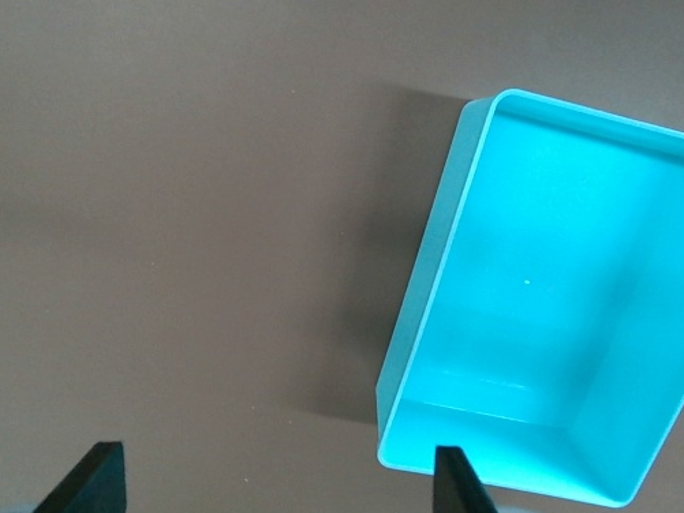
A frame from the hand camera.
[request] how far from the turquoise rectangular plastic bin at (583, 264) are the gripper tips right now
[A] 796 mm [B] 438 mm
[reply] [B] 438 mm
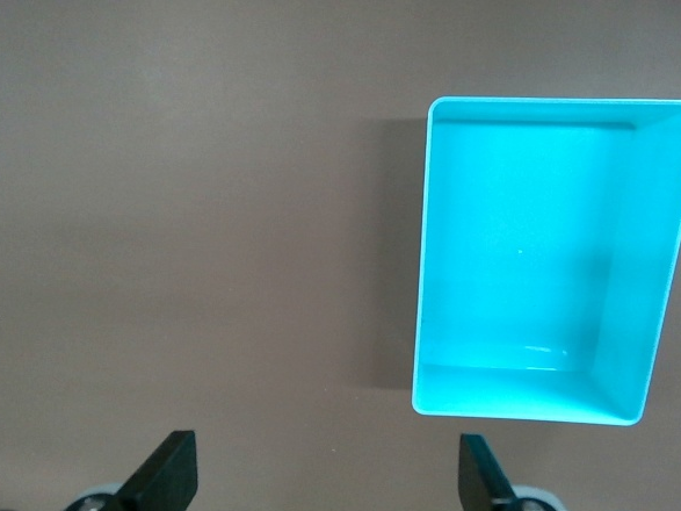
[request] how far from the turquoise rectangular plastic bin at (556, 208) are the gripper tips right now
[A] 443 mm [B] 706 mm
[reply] [A] 443 mm
